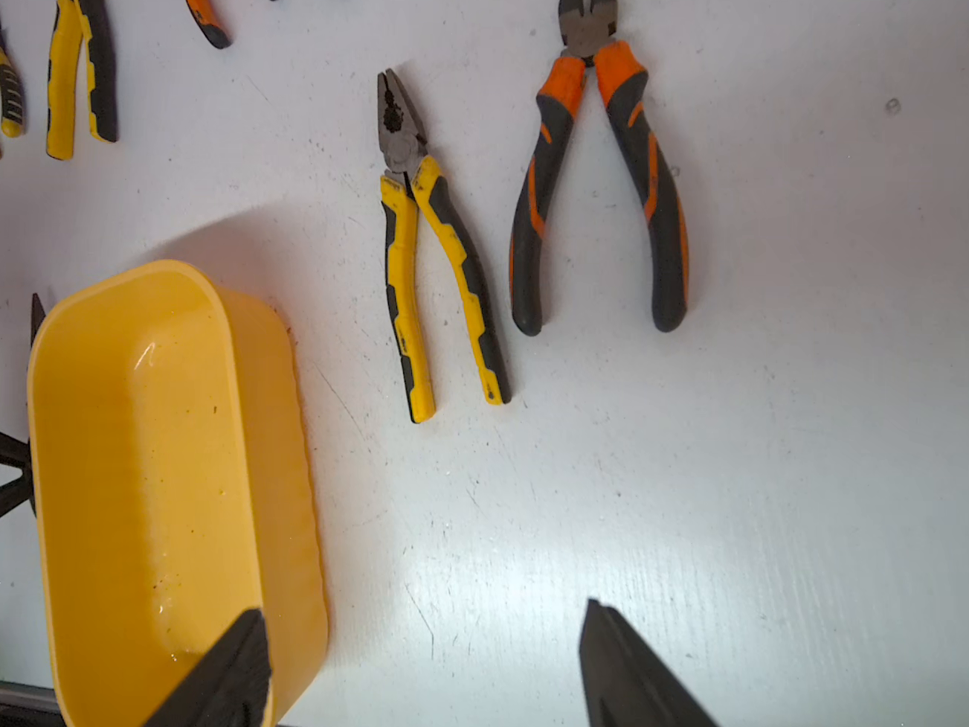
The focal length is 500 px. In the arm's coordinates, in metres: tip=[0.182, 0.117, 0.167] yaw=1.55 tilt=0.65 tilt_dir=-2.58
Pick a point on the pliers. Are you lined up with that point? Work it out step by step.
Pliers: pixel (414, 182)
Where the gripper would land if lowered vertically: (569, 487)
Offset right in the image ~ -0.073 m
Offset up in the image ~ 0.144 m
Image right, in the arm's axes = (cos(yaw), sin(yaw)) = (cos(1.55), sin(1.55)) = (0.021, 1.000)
Image up, in the arm's axes = (-sin(yaw), cos(yaw)) = (-1.000, 0.021)
Move = offset right * image right + offset up * image up = -0.073 * (0.021, 1.000) + 0.144 * (-1.000, 0.021) = (-0.146, -0.070) m
Target = tip + move = (0.182, 0.117) + (-0.146, -0.070) = (0.036, 0.047) m
Length of the move = sqrt((-0.146)**2 + (-0.070)**2) = 0.162 m
Lined up (within 0.02 m)? 0.162 >= 0.02, so no
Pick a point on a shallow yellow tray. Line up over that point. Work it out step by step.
Shallow yellow tray: pixel (166, 421)
Where the gripper would land if lowered vertically: (569, 487)
Offset right in the image ~ -0.269 m
Offset up in the image ~ 0.022 m
Image right, in the arm's axes = (cos(yaw), sin(yaw)) = (cos(1.55), sin(1.55)) = (0.021, 1.000)
Image up, in the arm's axes = (-sin(yaw), cos(yaw)) = (-1.000, 0.021)
Move = offset right * image right + offset up * image up = -0.269 * (0.021, 1.000) + 0.022 * (-1.000, 0.021) = (-0.028, -0.269) m
Target = tip + move = (0.182, 0.117) + (-0.028, -0.269) = (0.154, -0.152) m
Length of the move = sqrt((-0.028)**2 + (-0.269)**2) = 0.270 m
Lined up before the move (within 0.02 m)? 0.270 >= 0.02, so no
